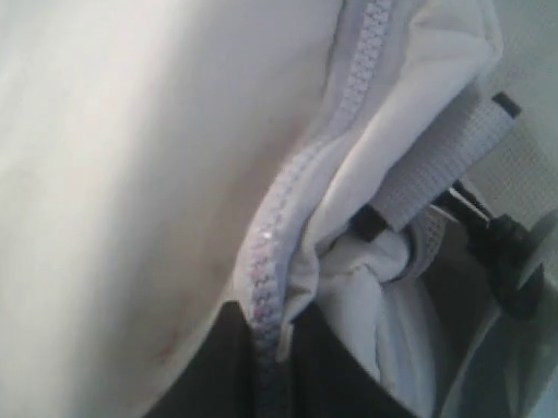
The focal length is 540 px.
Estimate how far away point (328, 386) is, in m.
0.082
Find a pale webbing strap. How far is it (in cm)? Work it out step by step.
Position in the image: (450, 144)
Endpoints: (419, 139), (458, 177)
Size in pixels = sqrt((458 - 419)^2 + (177 - 139)^2) = 54 px
True size: about 1.2 cm
Distance from the camera = focal length * true size / size in pixels = 540 * 1.2 / 54 = 12.0 cm
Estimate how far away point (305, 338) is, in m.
0.098
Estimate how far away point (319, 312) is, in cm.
10.9
